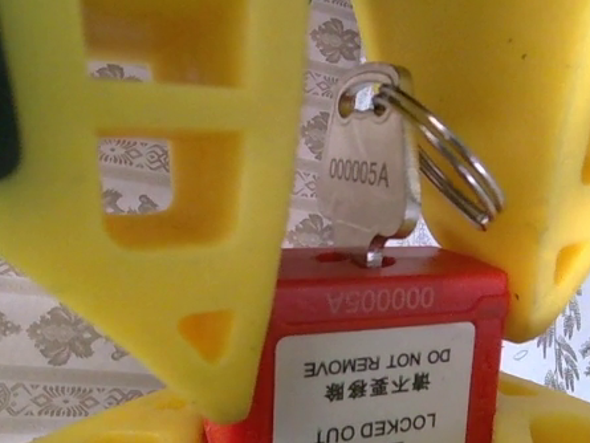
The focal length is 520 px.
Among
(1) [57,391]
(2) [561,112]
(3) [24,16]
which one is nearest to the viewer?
(3) [24,16]

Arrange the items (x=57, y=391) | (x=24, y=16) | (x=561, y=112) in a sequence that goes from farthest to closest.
(x=57, y=391) > (x=561, y=112) > (x=24, y=16)

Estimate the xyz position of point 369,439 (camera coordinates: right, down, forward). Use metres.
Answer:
(0.009, 0.027, 0.064)

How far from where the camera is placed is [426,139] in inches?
2.66

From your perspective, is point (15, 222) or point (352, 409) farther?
point (352, 409)

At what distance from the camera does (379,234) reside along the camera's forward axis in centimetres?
6.7

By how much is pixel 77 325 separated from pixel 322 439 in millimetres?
583

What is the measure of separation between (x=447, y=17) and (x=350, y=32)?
0.704m

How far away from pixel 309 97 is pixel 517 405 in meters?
0.654

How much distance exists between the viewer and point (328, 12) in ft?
2.365

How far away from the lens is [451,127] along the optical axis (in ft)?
0.225

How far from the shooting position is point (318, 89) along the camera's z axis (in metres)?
0.703

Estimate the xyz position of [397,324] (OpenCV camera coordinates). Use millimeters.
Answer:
(12, 12, 62)

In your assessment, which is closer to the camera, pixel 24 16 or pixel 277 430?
pixel 24 16

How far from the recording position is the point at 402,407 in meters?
0.064

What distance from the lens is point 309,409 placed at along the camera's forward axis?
0.061 meters

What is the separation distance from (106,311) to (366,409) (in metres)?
0.036

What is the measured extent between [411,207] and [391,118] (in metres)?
0.012

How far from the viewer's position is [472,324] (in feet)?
0.213

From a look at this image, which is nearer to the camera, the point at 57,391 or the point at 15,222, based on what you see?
the point at 15,222

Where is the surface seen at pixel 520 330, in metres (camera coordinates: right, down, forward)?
(0.030, 0.015, 0.067)

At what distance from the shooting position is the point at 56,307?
1.911 ft
